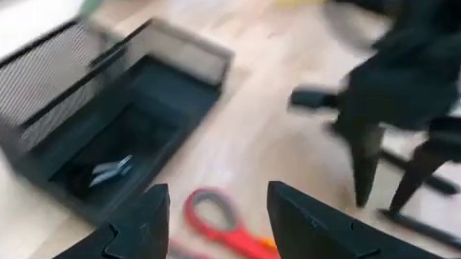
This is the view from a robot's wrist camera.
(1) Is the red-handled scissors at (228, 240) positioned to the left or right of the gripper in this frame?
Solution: right
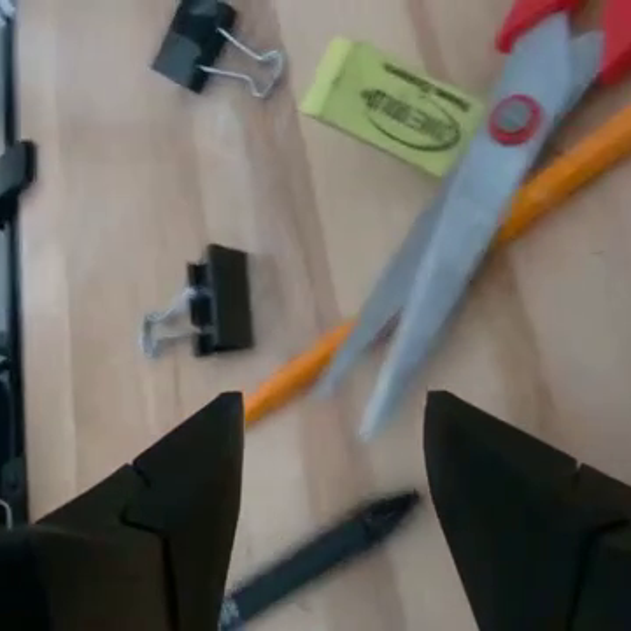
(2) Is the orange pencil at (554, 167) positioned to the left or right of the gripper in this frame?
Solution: right
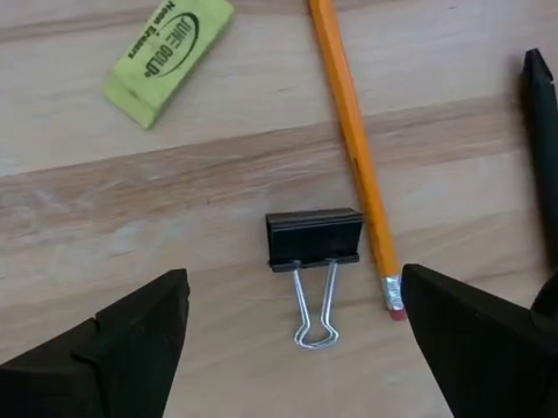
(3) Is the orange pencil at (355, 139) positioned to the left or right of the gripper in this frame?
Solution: right
